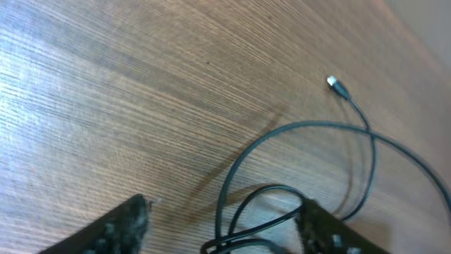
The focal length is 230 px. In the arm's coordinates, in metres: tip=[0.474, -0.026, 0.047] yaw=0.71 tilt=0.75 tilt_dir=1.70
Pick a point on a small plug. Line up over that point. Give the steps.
Small plug: at (337, 87)
Going straight down, the gripper lands at: (182, 191)
Offset right in the picture ≈ 0.150 m
Offset up in the picture ≈ 0.094 m
Picture right, in the arm's axes = (cos(yaw), sin(yaw)) = (cos(0.71), sin(0.71)) = (0.758, 0.652)
Picture up, in the arm's axes = (-sin(yaw), cos(yaw)) = (-0.652, 0.758)
Move = offset right × picture right + offset up × picture up = 0.150 × (0.758, 0.652) + 0.094 × (-0.652, 0.758) = (0.052, 0.169) m
New position = tip + move = (0.474, -0.026) + (0.052, 0.169) = (0.526, 0.143) m
Length of the move = √(0.052² + 0.169²) = 0.177 m
Lined up before moving (within 0.02 m)? 0.177 ≥ 0.02, so no
